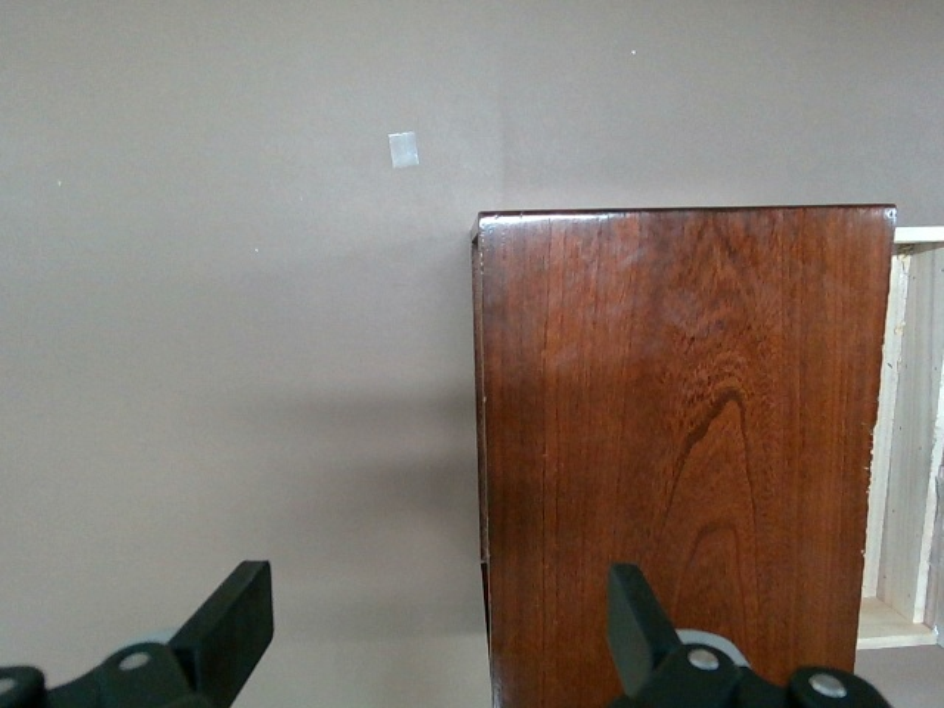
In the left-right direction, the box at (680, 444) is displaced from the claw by 13.9 cm right.
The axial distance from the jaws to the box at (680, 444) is 19.8 cm.
